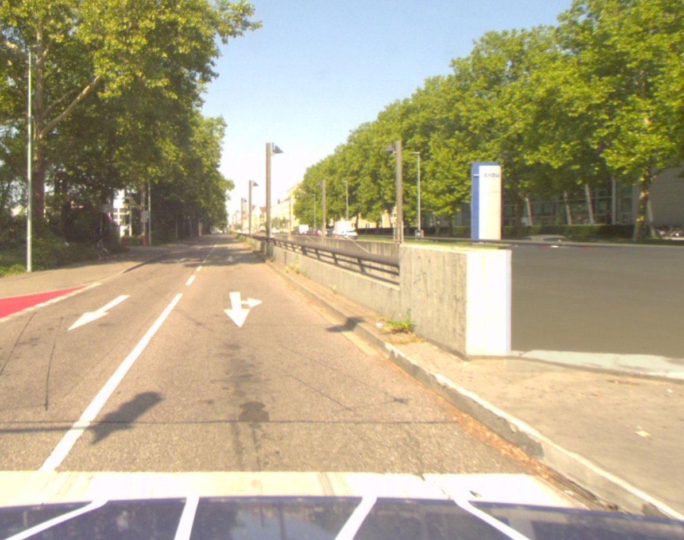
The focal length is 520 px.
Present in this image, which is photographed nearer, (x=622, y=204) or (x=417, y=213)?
(x=417, y=213)

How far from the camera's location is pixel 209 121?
168ft

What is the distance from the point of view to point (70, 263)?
847 inches

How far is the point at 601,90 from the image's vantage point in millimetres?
31444

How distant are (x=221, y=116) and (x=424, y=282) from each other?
164 ft

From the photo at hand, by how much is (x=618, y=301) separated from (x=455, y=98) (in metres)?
45.4

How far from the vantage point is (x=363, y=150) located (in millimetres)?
79270

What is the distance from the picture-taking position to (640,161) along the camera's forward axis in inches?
1205

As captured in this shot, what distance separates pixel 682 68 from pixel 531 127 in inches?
460

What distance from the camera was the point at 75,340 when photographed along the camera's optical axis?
7.57 metres

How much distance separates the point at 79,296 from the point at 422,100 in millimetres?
51530

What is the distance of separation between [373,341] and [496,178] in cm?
3696

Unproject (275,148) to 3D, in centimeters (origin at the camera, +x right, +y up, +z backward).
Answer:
(-422, 735, -3163)

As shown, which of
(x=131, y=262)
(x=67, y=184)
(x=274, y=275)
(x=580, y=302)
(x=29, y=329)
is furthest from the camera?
(x=67, y=184)

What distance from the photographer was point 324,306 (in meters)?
10.3

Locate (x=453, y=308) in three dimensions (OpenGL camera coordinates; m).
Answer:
(0.99, -0.37, -5.75)

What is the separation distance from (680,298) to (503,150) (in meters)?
41.7

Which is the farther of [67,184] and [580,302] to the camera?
[67,184]

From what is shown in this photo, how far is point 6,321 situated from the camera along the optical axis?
908 cm

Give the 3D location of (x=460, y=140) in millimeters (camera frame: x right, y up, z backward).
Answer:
(8851, 10617, -46529)

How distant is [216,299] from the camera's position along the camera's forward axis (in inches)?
494

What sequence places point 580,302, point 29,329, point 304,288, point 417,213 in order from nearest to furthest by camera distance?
1. point 580,302
2. point 29,329
3. point 304,288
4. point 417,213

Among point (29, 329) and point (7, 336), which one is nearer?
point (7, 336)
